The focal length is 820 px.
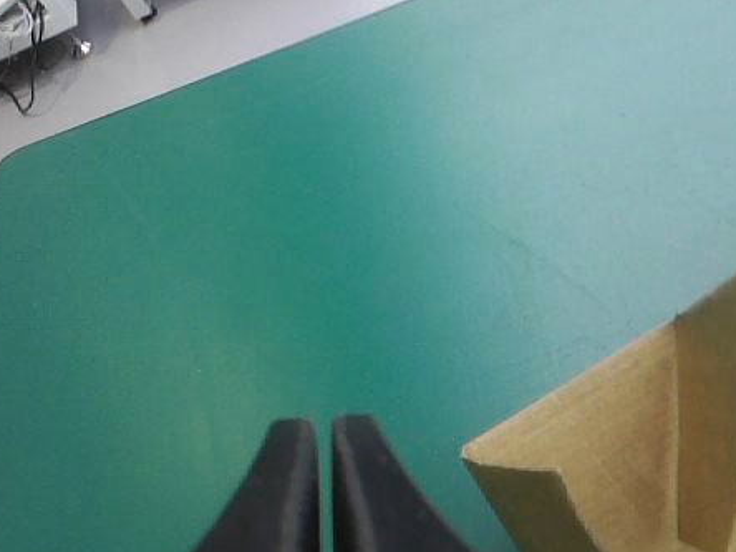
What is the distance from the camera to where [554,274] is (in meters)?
0.47

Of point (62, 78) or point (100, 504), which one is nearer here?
point (100, 504)

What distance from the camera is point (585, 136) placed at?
519 millimetres

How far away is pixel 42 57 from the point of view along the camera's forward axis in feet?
7.34

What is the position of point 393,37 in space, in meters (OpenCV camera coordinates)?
(0.019, -0.183, 0.629)

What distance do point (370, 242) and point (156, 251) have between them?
0.17 m

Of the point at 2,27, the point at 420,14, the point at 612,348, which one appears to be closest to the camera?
the point at 612,348

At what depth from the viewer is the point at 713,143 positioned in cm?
48.8

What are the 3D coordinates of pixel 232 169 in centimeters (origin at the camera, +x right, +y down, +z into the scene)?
(-10.1, -8.0, 60.8)

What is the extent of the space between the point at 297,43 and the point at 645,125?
0.949 ft

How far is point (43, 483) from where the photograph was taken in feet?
1.67

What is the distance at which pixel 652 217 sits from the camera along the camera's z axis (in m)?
0.47

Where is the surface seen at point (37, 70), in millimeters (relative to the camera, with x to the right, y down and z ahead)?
(-915, -570, 2219)

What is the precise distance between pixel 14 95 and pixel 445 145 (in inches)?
77.61

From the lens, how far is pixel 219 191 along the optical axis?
59.9cm

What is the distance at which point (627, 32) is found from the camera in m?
0.55

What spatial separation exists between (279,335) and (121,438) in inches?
4.64

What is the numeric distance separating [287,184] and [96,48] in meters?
1.82

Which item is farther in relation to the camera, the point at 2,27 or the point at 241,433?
the point at 2,27

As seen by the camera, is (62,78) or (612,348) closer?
(612,348)

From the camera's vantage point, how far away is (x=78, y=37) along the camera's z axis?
2.23 meters

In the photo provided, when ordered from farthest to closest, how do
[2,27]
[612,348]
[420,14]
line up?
[2,27], [420,14], [612,348]

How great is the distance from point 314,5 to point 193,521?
1663 millimetres
